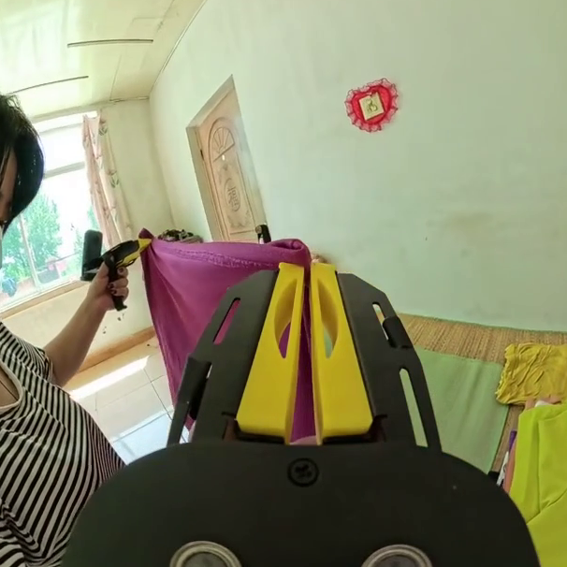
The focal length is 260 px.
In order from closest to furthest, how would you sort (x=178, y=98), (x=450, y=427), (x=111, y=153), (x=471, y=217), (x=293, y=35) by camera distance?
(x=450, y=427) < (x=471, y=217) < (x=293, y=35) < (x=178, y=98) < (x=111, y=153)

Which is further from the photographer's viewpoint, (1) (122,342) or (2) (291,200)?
(1) (122,342)

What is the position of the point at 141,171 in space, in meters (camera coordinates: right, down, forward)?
(-1.839, -1.394, 2.922)

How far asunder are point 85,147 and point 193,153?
1.56 meters

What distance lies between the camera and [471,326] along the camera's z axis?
3.172 feet

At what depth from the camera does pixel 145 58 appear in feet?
6.43

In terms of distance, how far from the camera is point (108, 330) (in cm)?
283.2

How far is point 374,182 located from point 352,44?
0.68 m

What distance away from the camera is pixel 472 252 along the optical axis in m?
0.89

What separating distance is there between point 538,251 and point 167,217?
3584 millimetres

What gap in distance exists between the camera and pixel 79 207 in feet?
8.53

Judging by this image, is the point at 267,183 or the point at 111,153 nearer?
the point at 267,183

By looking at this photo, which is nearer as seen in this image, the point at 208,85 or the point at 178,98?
the point at 208,85

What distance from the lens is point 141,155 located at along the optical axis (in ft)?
9.49

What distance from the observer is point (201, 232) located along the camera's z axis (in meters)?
2.69

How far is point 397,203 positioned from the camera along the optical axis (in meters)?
1.06

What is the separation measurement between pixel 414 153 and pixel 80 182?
3548 mm

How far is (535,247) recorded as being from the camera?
0.68 m

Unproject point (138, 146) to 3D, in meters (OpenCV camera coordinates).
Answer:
(-1.905, -1.729, 2.847)

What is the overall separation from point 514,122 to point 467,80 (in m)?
0.23

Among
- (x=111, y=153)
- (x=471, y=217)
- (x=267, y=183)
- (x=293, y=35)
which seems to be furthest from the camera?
(x=111, y=153)

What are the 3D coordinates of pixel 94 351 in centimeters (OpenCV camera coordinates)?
(-232.2, 84.5, 272.9)

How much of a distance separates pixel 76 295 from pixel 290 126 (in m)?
2.98
